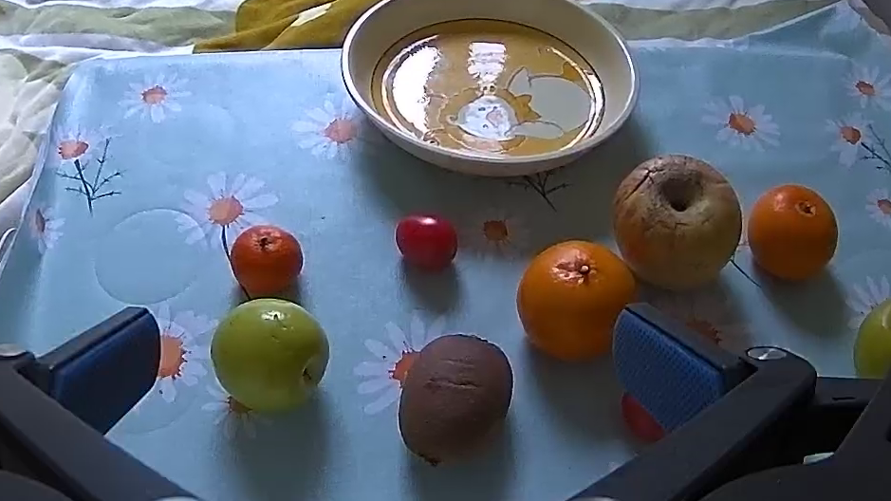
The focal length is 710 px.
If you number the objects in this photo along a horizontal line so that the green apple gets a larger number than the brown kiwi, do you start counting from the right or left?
right
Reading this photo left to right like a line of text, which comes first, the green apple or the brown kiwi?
the green apple
